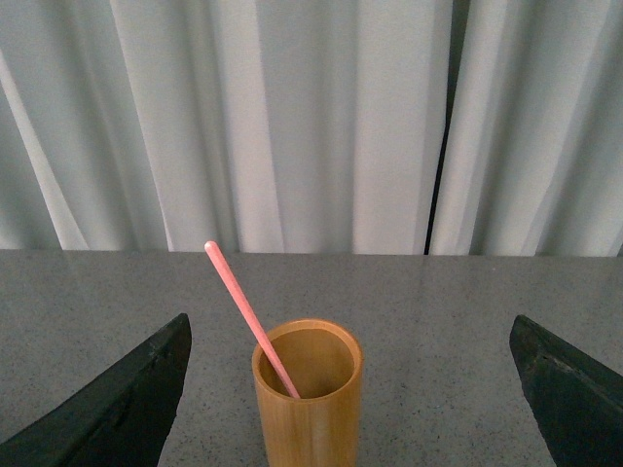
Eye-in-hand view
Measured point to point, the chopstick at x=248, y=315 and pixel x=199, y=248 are 0.440 m apart.
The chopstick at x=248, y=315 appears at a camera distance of 0.254 m.
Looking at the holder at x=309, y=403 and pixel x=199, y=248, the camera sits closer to the holder at x=309, y=403.
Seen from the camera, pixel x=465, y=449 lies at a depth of 0.349 m.
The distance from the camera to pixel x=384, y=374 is 0.426 m.
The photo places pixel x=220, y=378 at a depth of 0.422 m.
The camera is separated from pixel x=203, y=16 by 0.508 m.
